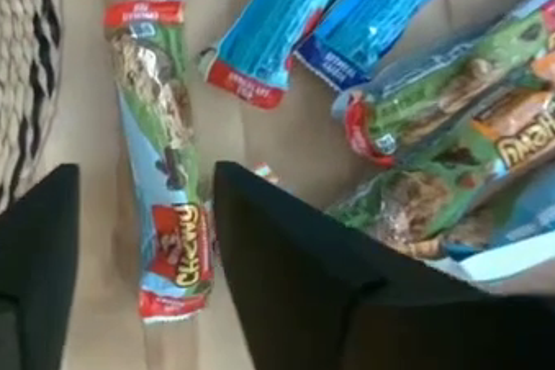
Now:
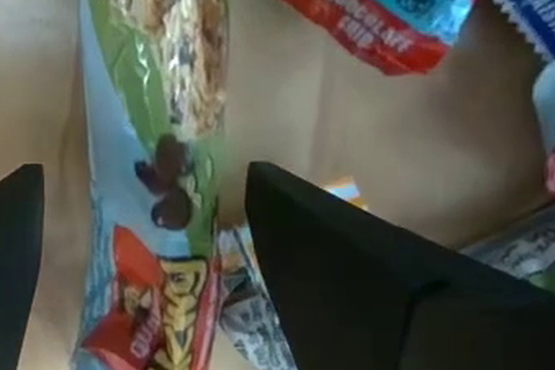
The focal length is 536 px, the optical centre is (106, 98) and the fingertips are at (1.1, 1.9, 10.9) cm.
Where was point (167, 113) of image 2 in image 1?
[166, 137]
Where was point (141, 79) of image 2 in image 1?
[151, 123]
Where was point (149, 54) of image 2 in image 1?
[153, 112]
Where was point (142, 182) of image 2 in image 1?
[159, 170]
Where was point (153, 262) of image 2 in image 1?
[171, 213]
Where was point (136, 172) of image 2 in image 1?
[155, 166]
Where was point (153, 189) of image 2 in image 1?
[164, 172]
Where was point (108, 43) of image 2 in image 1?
[134, 110]
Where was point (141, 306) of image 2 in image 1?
[171, 244]
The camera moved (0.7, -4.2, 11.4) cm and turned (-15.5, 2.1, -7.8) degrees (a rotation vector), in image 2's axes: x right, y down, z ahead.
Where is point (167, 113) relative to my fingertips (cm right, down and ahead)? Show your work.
Same point in image 1: (166, 137)
Lens distortion: small
Corrected for the turn = (166, 137) rotated by (15.5, -2.1, 7.8) degrees = (151, -2)
Shift in y = -2 - 113 = -115 px
Pixels from centre = -2 - 98 = -100 px
Depth = (focal length × move down - pixels from centre × move ahead) / shift = (536 × (-4.2) - (-100) × 11.4) / (-115) = (-2251.2 - (-1140)) / (-115) = -1111.2 / (-115) = 9.7 cm
Right of the camera = (x - centre x) × depth / focal length = (167 - 106) × 9.7 / 536 = 1.1 cm
Down from the camera = (y - centre y) × depth / focal length = (113 - 98) × 9.7 / 536 = 0.3 cm
Offset = (right, down, depth) - fingertips = (1.1, 0.3, 9.7) - (1.1, 1.9, 10.9) = (0.0, -1.6, -1.2) cm
Would closing now pinch that exact spot? no
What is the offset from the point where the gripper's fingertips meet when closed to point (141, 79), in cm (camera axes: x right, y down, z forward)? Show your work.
Same point in image 1: (151, 123)
Lens distortion: small
Corrected for the turn = (151, 123) rotated by (15.5, -2.1, 7.8) degrees = (138, -19)
Shift in y = -19 - 79 = -98 px
Pixels from centre = -19 - 98 = -117 px
Depth = (focal length × move down - pixels from centre × move ahead) / shift = (536 × (-4.2) - (-117) × 11.4) / (-98) = (-2251.2 - (-1333.8)) / (-98) = -917.4 / (-98) = 9.4 cm
Right of the camera = (x - centre x) × depth / focal length = (141 - 106) × 9.4 / 536 = 0.6 cm
Down from the camera = (y - centre y) × depth / focal length = (79 - 98) × 9.4 / 536 = -0.3 cm
Offset = (right, down, depth) - fingertips = (0.6, -0.3, 9.4) - (1.1, 1.9, 10.9) = (-0.5, -2.2, -1.5) cm
Would closing now pinch that exact spot? no
